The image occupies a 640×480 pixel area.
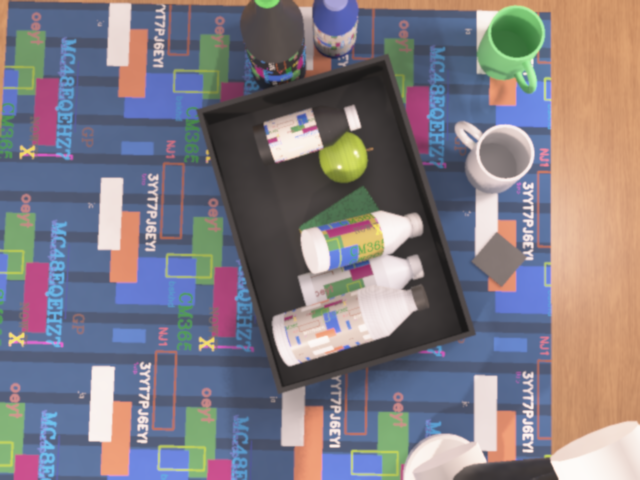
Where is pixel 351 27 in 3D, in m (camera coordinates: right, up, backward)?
(0.040, 0.270, -1.262)

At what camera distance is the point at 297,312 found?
1229 mm

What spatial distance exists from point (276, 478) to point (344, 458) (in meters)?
0.093

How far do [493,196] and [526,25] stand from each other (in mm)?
231

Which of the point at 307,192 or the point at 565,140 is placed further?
the point at 565,140

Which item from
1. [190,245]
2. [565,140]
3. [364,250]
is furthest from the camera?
[565,140]

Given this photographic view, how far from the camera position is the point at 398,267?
4.190 feet

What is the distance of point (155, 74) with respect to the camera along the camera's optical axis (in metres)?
1.369

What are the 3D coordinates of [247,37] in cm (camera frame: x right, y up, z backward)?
(-8.6, 23.9, -117.3)

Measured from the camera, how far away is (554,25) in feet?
7.159

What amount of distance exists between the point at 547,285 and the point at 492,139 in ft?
0.686

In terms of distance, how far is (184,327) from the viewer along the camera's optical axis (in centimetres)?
133.1

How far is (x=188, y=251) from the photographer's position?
1.342 meters

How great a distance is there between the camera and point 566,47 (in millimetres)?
2177

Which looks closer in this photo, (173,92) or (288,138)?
(288,138)

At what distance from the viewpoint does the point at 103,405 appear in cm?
132.0

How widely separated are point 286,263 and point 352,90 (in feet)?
0.833
